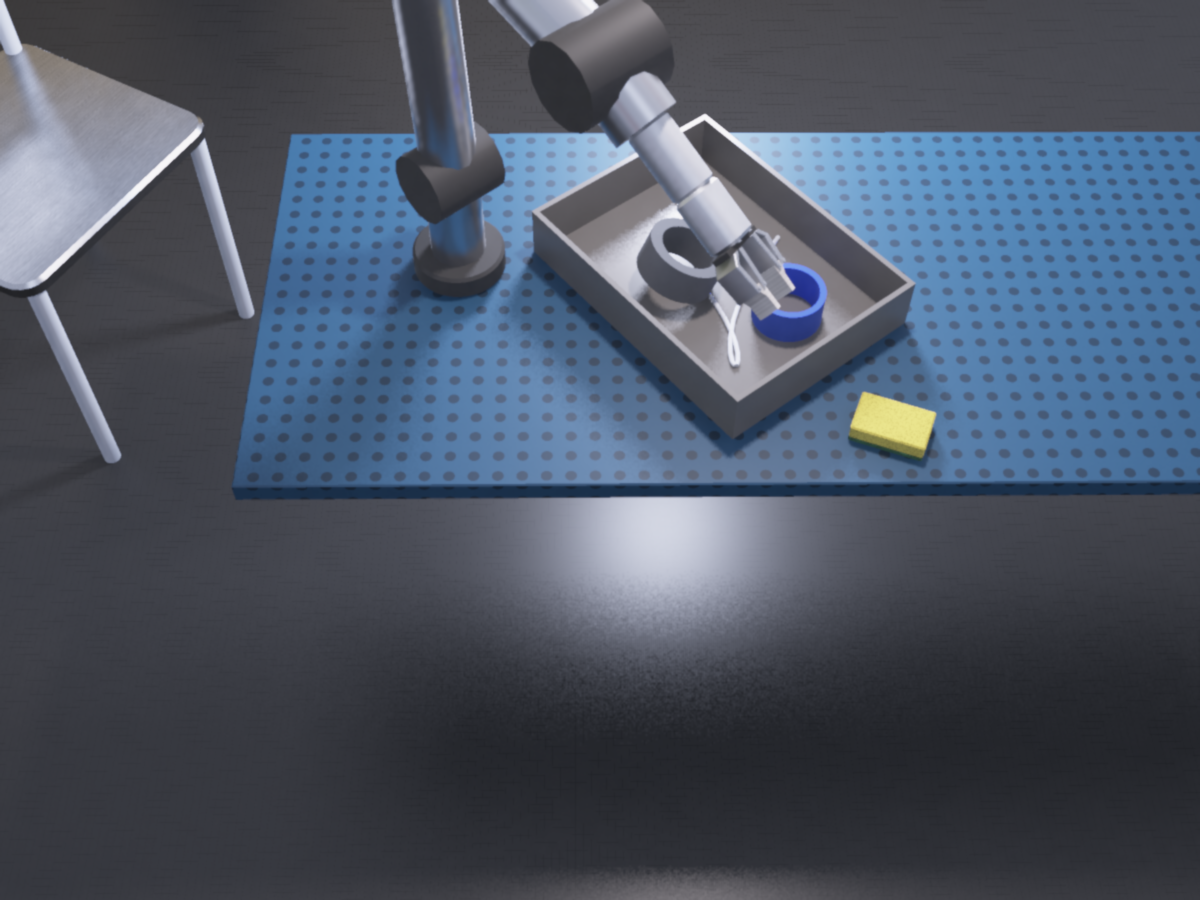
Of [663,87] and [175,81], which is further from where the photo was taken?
[175,81]

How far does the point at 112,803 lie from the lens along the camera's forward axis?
2128 mm

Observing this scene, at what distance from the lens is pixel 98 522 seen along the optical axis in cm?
241.6

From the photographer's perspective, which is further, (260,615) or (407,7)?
(260,615)

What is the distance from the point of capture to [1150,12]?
3226 millimetres

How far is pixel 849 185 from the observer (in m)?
2.002

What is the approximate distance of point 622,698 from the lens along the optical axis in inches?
87.89

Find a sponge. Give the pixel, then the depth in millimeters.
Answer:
[891, 426], 1725 millimeters

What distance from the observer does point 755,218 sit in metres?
1.959

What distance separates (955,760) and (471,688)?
0.751 metres

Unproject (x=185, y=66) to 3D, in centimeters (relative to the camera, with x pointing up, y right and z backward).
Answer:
(83.0, -89.7, -309.9)

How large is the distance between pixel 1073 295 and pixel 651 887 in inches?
39.86

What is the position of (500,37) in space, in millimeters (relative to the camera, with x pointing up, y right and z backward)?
(911, -220, -3162)

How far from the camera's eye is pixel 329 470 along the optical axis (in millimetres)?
1714

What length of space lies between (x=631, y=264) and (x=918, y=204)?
0.416 metres

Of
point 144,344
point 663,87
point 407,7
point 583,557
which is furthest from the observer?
point 144,344

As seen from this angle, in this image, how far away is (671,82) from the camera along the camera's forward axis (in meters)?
3.078

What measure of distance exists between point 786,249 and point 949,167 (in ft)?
0.960
